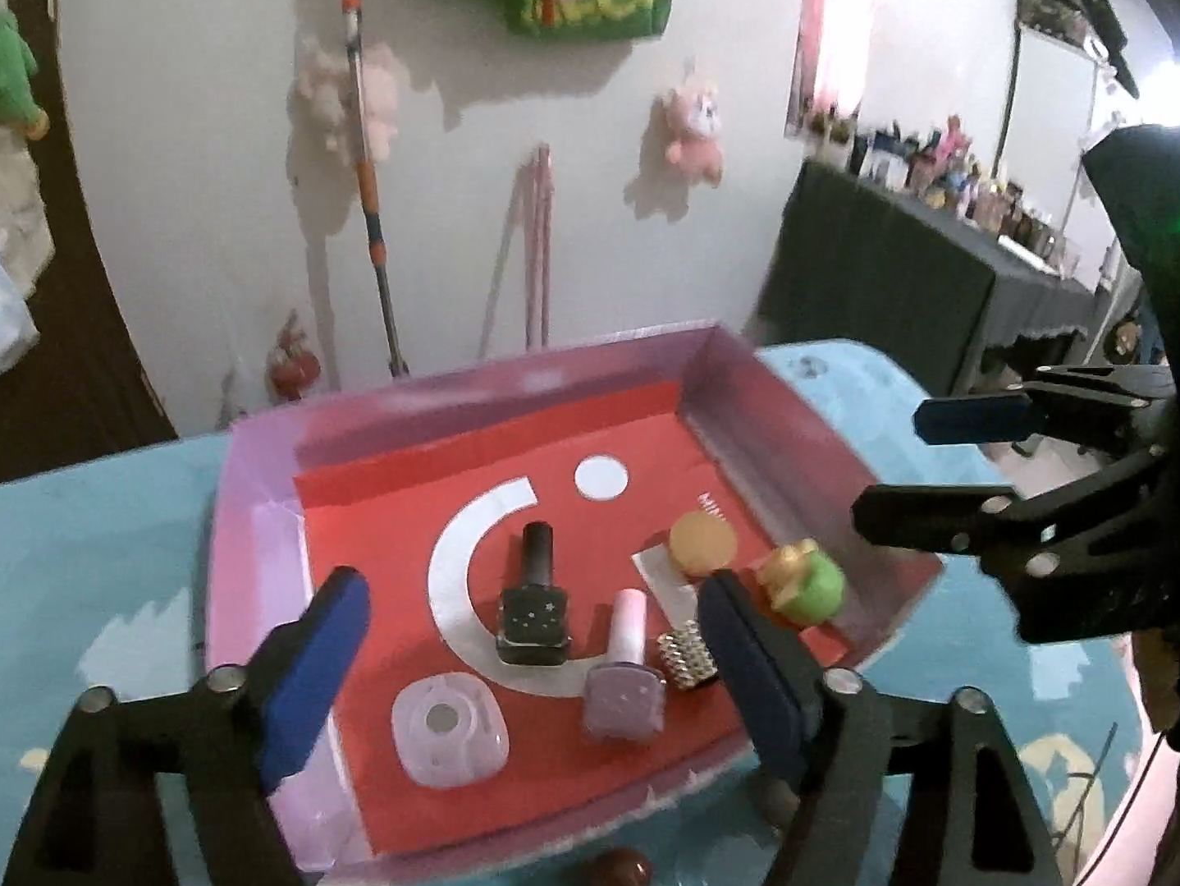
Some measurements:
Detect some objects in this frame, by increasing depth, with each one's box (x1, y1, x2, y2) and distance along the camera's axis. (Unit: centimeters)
pink nail polish bottle: [583, 590, 666, 741], 19.3 cm
green and yellow toy: [756, 539, 845, 627], 22.0 cm
round tan disc: [668, 510, 738, 577], 25.6 cm
pink plush toy: [298, 42, 401, 166], 72.9 cm
pink plush toy: [666, 78, 724, 186], 97.9 cm

